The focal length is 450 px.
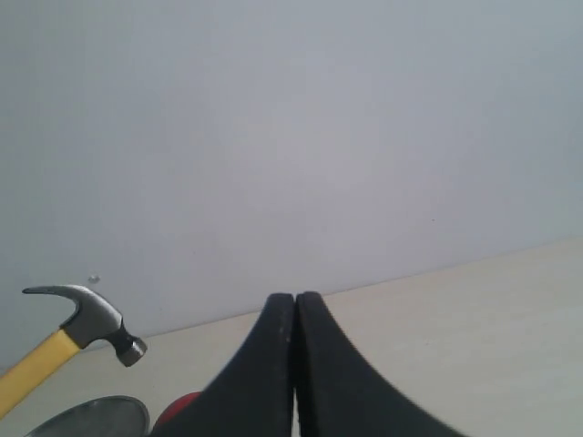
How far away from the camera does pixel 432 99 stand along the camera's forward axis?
21.35 inches

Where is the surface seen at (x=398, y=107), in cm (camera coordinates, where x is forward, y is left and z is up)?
(54.5, -13.1, 11.2)

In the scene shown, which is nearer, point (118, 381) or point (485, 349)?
point (485, 349)

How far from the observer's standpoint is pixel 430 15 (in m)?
0.506

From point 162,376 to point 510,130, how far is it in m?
0.536

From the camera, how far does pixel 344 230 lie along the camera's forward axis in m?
0.608

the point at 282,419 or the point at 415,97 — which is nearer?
the point at 282,419

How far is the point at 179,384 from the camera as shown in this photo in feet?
1.818

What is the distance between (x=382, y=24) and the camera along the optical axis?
50.8cm

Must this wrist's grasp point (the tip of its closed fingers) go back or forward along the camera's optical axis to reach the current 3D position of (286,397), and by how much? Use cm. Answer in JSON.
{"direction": "back", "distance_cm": 4.7}

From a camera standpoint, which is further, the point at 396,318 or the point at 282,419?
the point at 396,318

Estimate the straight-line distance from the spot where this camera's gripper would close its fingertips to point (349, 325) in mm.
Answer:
484

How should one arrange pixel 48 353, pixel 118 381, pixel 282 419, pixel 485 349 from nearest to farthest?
pixel 282 419
pixel 48 353
pixel 485 349
pixel 118 381

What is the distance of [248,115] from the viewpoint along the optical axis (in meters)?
0.545

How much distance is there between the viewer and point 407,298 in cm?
60.3

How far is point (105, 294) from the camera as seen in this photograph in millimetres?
642

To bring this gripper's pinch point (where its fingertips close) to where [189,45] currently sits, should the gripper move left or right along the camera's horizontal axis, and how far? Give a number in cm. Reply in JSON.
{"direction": "left", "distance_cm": 11.6}

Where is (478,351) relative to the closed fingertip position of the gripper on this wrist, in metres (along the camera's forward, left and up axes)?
(0.354, -0.195, -0.125)

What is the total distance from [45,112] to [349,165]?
374 mm

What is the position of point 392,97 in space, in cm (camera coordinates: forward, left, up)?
(54.0, -12.2, 12.3)

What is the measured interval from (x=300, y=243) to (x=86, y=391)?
1.115 ft

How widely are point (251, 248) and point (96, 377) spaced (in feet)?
0.907

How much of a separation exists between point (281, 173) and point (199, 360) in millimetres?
268

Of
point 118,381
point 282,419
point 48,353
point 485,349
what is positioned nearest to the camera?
point 282,419

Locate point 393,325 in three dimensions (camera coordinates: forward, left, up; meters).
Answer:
(0.557, -0.127, -0.155)

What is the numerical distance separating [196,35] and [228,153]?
14.1 centimetres

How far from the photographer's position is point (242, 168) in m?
0.572
